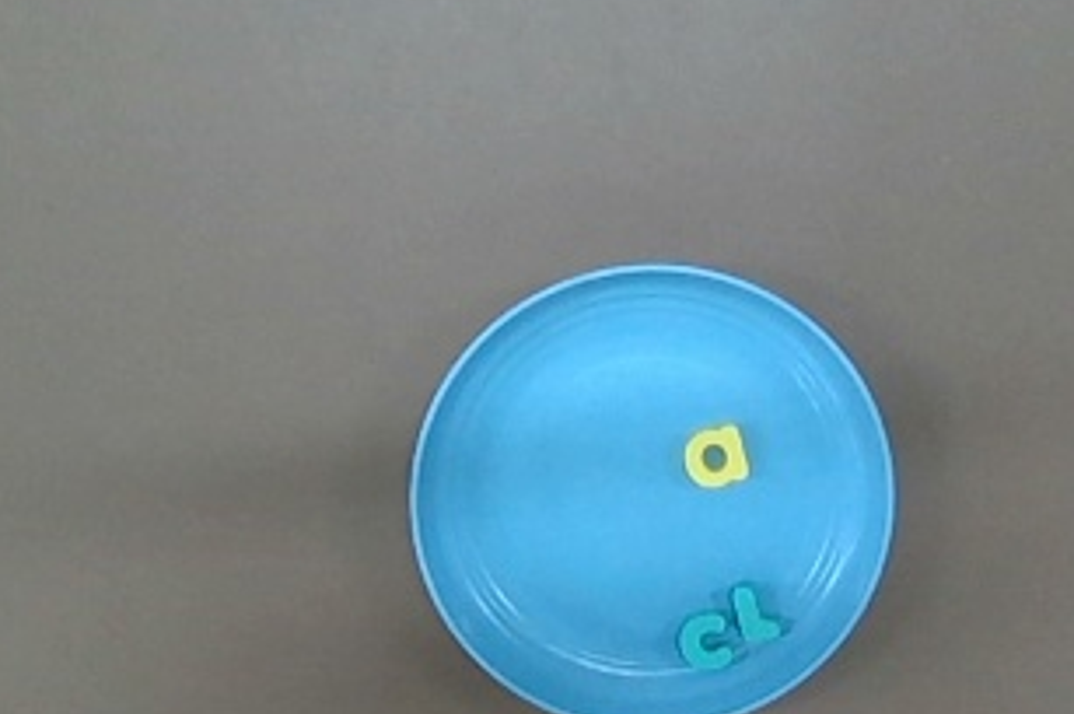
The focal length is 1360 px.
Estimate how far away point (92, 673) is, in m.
0.595
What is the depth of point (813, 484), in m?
0.572
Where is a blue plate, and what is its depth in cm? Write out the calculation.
Location: (655, 456)
Opposite edges: (411, 498), (893, 498)
Size in pixels = 893 - 411 = 482 px
True size ≈ 19.8 cm
Depth = focal length * true size / size in pixels = 1360 * 19.8 / 482 = 55.9 cm
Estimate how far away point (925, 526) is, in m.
0.583
